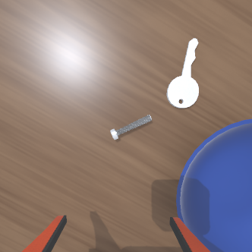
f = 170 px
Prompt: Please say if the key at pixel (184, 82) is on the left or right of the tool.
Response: right

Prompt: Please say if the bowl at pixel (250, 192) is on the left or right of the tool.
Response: right

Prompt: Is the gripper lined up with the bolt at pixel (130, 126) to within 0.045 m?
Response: no

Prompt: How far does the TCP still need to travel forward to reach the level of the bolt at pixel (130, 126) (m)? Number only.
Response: 0.038

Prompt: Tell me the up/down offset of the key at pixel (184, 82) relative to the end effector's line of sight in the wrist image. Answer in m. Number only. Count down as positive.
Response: -0.098

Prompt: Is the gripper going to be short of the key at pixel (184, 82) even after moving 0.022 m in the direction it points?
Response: yes

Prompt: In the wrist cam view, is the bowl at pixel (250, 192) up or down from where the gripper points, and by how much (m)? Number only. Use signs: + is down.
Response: -0.002

